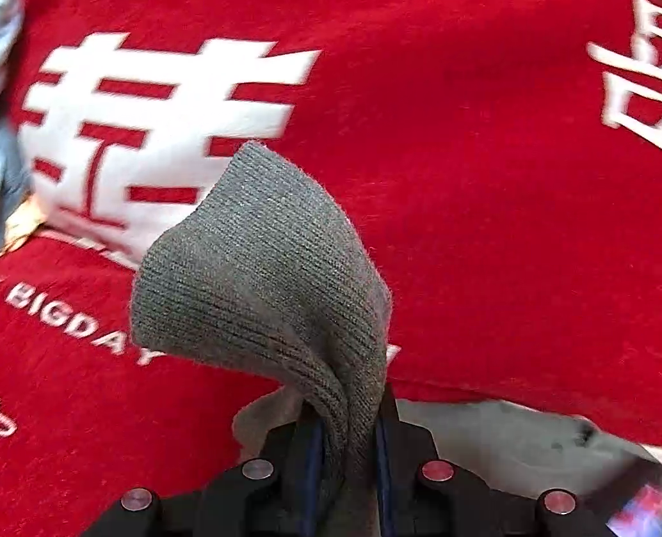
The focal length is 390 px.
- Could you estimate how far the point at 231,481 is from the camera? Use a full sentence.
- The camera sees the point at 231,481 at a depth of 0.069 m.
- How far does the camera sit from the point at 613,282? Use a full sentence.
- The point at 613,282 is at a depth of 0.287 m.
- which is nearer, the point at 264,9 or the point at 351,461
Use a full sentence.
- The nearer to the camera, of the point at 264,9 and the point at 351,461, is the point at 351,461.
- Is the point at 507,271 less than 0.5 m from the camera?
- Yes
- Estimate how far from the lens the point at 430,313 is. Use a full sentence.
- Looking through the camera, the point at 430,313 is about 0.338 m away.
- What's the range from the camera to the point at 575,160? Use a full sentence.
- From the lens, the point at 575,160 is about 0.273 m away.
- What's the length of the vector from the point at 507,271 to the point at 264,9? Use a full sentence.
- From the point at 507,271 to the point at 264,9 it is 0.312 m.
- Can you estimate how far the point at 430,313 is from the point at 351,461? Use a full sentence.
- A string stretched from the point at 351,461 to the point at 430,313 would measure 0.256 m.
